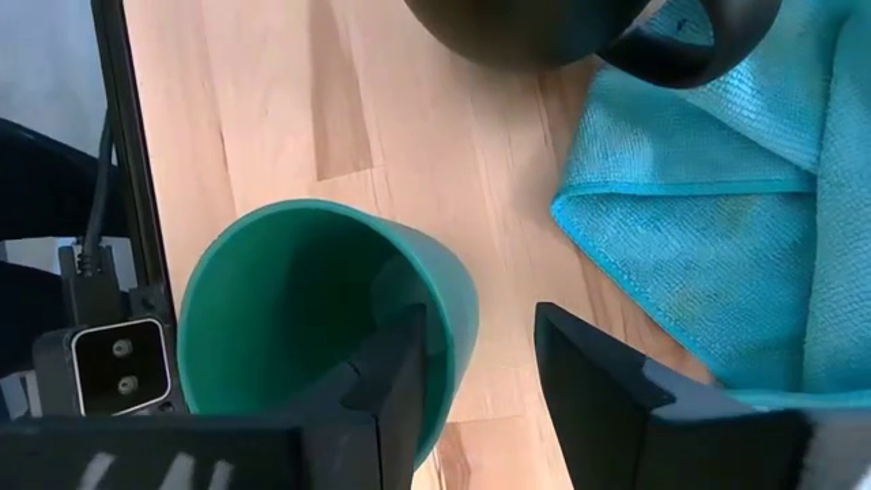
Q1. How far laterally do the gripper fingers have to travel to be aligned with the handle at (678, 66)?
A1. 6.4 cm right

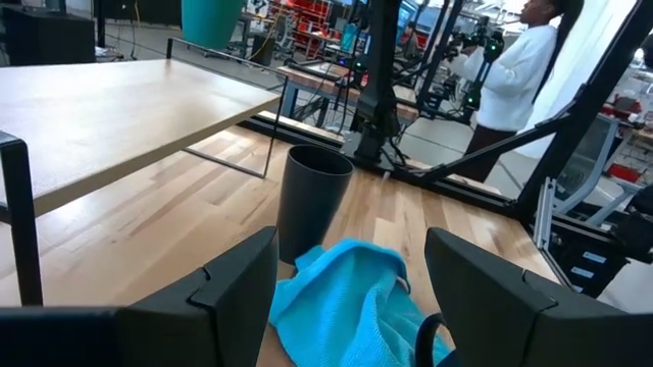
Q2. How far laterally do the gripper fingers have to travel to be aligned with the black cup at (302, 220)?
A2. 4.1 cm left

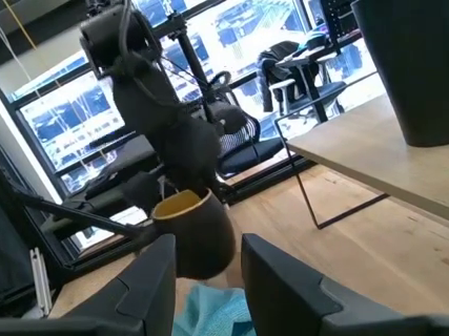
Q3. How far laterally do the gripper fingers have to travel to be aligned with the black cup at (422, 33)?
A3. 16.1 cm right

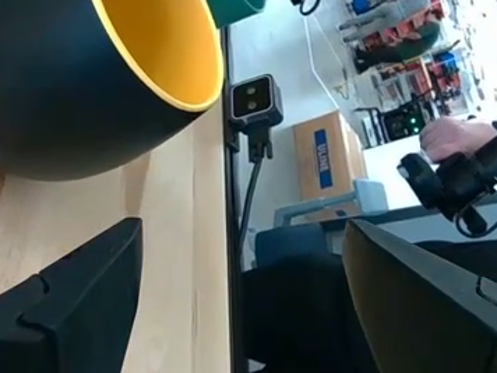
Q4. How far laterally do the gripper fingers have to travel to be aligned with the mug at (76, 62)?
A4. 5.6 cm left

